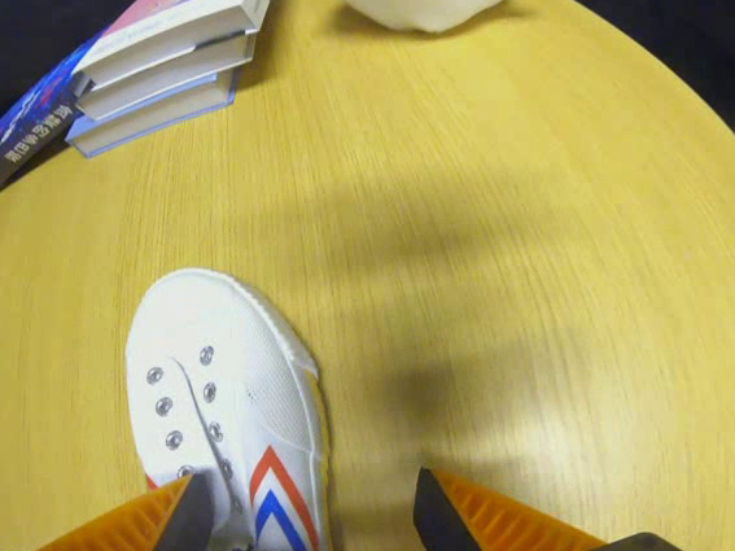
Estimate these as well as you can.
Depth estimate for the point at (468,337), please. Use centimetres. 18.8 cm.
From the camera, how far is the point at (117,333)? Use centimetres. 23.2 cm.
How much farther from the viewer is the point at (93,357) than the point at (284,372)? Use centimetres. 6.2 cm.
Calculate the distance from the point at (338,528) to the point at (485,384). Use centimetres. 10.0 cm.
Depth to the point at (485,384), please. Use centimetres. 17.7 cm.
From this vantage point, how far off is the point at (272,367)? Use centimetres. 16.7 cm.
what is distance of the point at (338,528) to the camera
Use centimetres. 16.0 cm.
